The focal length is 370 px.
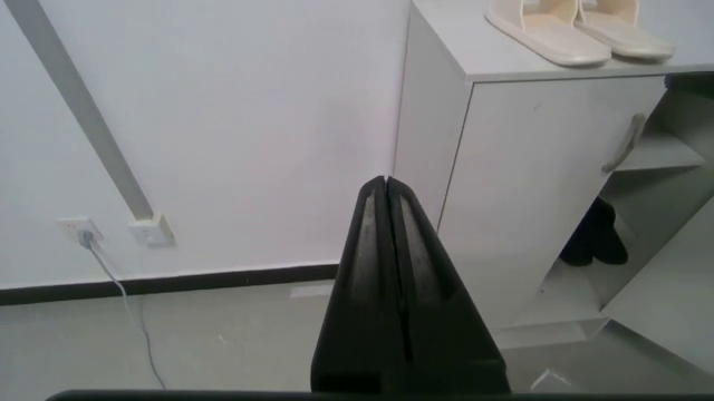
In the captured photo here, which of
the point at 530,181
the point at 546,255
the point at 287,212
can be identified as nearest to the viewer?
the point at 530,181

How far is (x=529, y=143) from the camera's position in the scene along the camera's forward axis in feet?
1.22

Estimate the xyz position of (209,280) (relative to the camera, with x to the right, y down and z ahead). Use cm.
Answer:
(-32.2, 16.8, 80.4)

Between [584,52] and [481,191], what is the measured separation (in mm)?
163

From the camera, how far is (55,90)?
1.642 ft

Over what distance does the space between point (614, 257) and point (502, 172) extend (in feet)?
1.17

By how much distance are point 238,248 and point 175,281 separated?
0.559 ft

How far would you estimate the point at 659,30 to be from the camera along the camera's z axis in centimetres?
40.4

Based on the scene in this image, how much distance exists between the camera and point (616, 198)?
667 mm

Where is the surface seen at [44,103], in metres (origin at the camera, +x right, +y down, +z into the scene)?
(-0.441, -0.144, 0.512)

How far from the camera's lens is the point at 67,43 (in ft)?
1.54

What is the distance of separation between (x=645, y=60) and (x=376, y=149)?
15.01 inches

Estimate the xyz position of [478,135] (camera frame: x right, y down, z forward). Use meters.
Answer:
(0.120, -0.068, 0.354)

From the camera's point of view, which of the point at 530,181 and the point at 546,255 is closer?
the point at 530,181

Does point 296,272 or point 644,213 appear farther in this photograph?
point 296,272

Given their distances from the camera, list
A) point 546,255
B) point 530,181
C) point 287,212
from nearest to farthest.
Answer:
point 530,181 → point 546,255 → point 287,212

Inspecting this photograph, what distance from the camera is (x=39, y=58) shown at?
46.3 centimetres

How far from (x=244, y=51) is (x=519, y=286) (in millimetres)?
556

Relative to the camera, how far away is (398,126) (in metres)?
0.59

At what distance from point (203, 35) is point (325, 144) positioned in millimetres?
238

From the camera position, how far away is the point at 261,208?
69.4 cm

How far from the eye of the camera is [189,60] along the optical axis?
500mm
